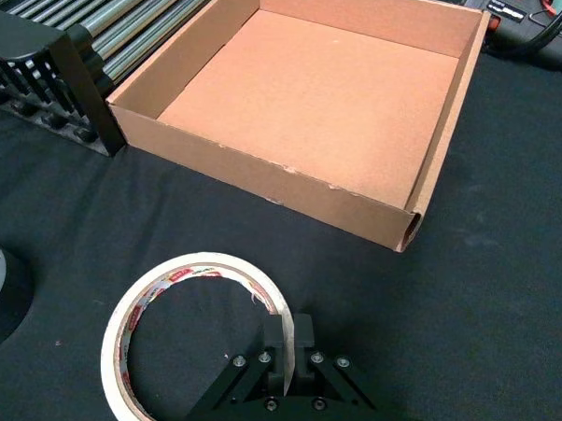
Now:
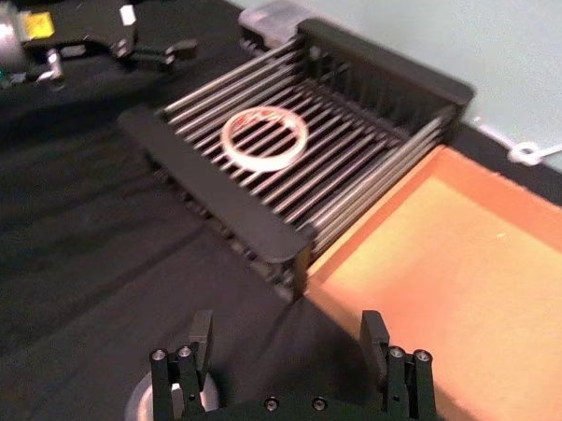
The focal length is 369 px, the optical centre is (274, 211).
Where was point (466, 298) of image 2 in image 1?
[307, 100]
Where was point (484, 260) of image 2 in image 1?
[322, 65]
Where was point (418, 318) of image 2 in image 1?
[259, 131]
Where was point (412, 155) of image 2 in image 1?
out of view
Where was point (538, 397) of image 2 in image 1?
[388, 162]
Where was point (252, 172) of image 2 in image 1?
hidden
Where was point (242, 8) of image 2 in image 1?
out of view
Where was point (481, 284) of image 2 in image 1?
[321, 85]
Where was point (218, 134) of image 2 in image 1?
hidden
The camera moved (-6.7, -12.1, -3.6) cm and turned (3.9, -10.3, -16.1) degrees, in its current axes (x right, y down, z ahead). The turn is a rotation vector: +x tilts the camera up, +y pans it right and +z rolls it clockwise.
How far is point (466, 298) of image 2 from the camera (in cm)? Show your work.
In image 1: (307, 100)
Lens distortion: small
Without the rotation = (307, 100) rotated by (-3.9, 10.3, 16.1) degrees = (401, 146)
Shift in y = 146 − 298 = -152 px
Pixels from centre = 146 − 211 = -65 px
Depth = (focal length × move down − pixels from centre × move ahead) / shift = (369 × (-12.1) − (-65) × (-3.6)) / (-152) = (-4464.9 − 234) / (-152) = -4698.9 / (-152) = 30.9 cm
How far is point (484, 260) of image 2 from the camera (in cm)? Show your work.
In image 1: (322, 65)
Lens distortion: small
Without the rotation = (322, 65) rotated by (-3.9, 10.3, 16.1) degrees = (426, 115)
Shift in y = 115 − 260 = -145 px
Pixels from centre = 115 − 211 = -96 px
Depth = (focal length × move down − pixels from centre × move ahead) / shift = (369 × (-12.1) − (-96) × (-3.6)) / (-145) = (-4464.9 − 345.6) / (-145) = -4810.5 / (-145) = 33.2 cm
